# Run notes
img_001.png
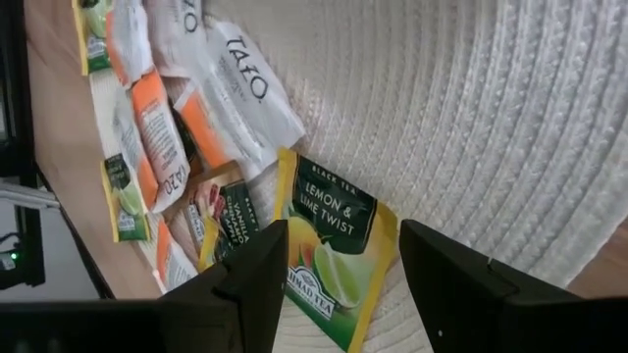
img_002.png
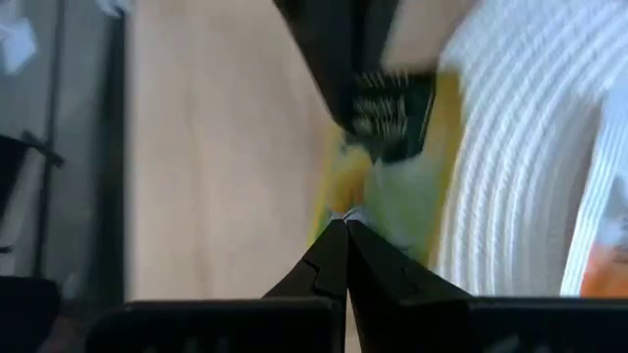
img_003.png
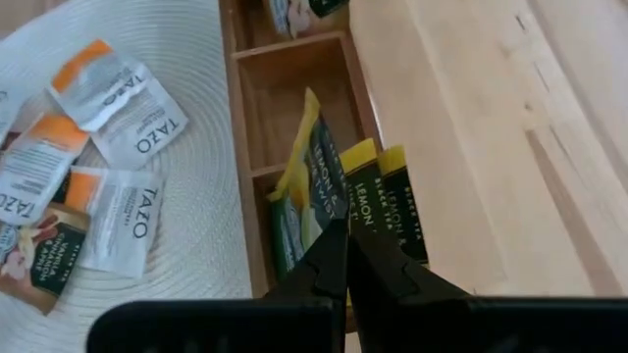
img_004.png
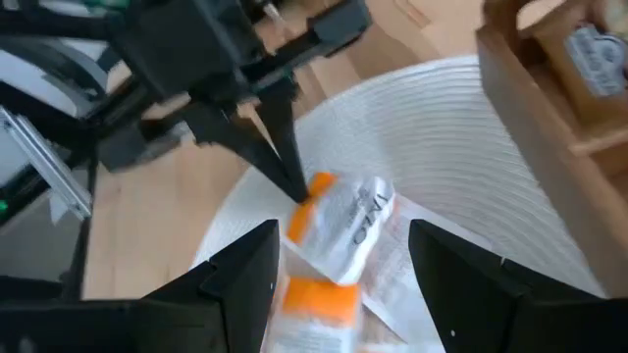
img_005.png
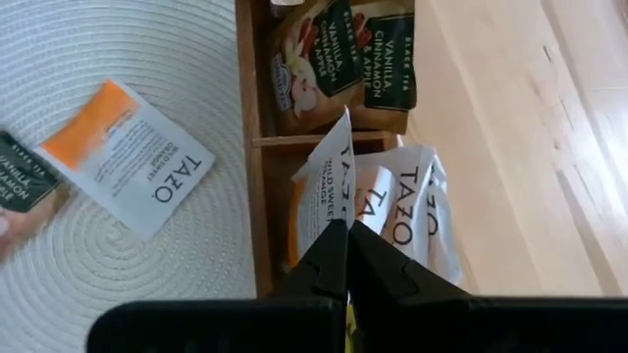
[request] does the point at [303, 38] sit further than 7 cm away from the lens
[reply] Yes
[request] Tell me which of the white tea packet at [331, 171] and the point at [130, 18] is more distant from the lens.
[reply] point at [130, 18]
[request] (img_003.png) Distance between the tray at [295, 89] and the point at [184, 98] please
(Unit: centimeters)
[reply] 9.0
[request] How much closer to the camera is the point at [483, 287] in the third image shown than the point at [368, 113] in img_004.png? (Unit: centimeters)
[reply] 4.8
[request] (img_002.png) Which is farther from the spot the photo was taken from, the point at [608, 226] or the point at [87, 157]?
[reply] point at [87, 157]
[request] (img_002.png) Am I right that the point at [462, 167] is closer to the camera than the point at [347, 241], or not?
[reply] No
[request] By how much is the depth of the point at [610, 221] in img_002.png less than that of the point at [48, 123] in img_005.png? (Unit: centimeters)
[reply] 8.8
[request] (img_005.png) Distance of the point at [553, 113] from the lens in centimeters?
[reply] 23.9
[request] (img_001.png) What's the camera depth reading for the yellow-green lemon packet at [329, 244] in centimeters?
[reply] 13.4
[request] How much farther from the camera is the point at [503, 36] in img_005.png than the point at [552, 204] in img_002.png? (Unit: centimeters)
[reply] 13.0
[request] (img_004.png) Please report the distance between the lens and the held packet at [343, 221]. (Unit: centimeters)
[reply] 20.8
